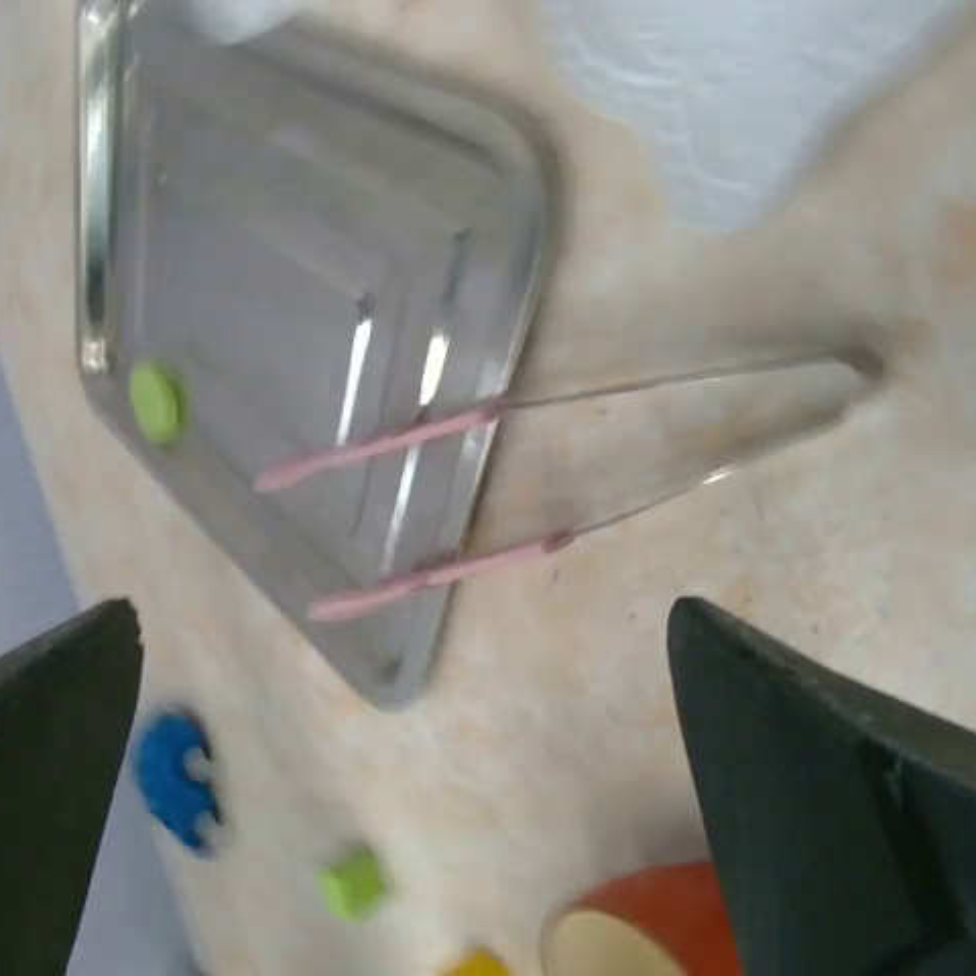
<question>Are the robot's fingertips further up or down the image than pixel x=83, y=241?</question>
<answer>In the image, the robot's fingertips appear further down.</answer>
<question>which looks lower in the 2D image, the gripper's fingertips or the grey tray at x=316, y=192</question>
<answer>In the 2D image, the gripper's fingertips appear lower than the grey tray at x=316, y=192.</answer>
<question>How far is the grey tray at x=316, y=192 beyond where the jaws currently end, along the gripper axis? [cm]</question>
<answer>Along where the gripper points, the separation between its tips and the grey tray at x=316, y=192 is 24.9 cm.</answer>
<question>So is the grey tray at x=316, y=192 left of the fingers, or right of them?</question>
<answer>Relative to the gripper, the grey tray at x=316, y=192 is on the left.</answer>
